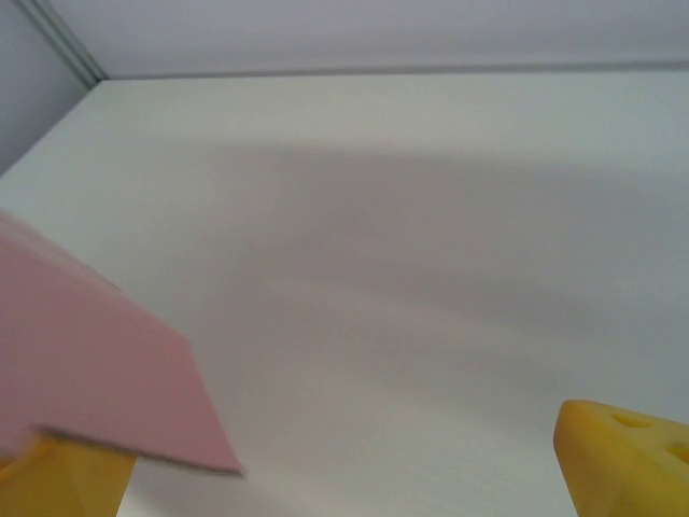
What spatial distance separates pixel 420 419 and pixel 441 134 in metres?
0.257

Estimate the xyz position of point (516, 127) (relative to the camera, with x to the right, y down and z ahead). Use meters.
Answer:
(0.149, -0.114, 0.368)

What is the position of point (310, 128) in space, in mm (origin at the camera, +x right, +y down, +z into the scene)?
(-39, -141, 459)

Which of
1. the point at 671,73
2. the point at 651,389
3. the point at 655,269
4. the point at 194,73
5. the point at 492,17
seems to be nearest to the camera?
the point at 651,389

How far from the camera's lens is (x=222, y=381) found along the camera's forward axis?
1.023ft

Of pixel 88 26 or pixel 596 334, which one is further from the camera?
pixel 88 26

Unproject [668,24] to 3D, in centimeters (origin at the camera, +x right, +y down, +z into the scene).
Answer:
(28.8, -20.9, 37.4)

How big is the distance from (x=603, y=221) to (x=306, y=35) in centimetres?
43.2

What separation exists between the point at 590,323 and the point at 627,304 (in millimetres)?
26

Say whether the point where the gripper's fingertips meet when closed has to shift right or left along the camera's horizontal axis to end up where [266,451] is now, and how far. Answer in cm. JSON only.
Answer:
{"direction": "left", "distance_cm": 5.3}

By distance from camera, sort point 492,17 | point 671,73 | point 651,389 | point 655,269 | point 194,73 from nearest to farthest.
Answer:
point 651,389 < point 655,269 < point 671,73 < point 492,17 < point 194,73

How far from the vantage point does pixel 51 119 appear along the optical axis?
720 millimetres

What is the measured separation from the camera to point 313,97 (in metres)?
0.493

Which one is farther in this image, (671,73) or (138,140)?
(138,140)

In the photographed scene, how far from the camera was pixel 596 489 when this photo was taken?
81 mm

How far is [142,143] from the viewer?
1.817 feet

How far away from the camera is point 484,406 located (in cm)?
24.8

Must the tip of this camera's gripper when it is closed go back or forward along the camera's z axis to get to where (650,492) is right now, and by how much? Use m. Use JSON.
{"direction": "back", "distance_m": 0.026}

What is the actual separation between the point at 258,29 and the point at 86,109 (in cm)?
32.8

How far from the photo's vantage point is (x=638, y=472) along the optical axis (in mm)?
70

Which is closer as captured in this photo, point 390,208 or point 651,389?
point 651,389

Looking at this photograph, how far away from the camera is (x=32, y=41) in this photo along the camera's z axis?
676 mm

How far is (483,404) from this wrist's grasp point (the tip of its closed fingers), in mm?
183

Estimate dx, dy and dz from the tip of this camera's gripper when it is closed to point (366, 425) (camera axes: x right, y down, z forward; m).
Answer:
(0.012, 0.070, 0.169)

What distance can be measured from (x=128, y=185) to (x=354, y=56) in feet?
1.040

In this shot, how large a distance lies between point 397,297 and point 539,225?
116 mm

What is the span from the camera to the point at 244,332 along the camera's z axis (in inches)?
13.06
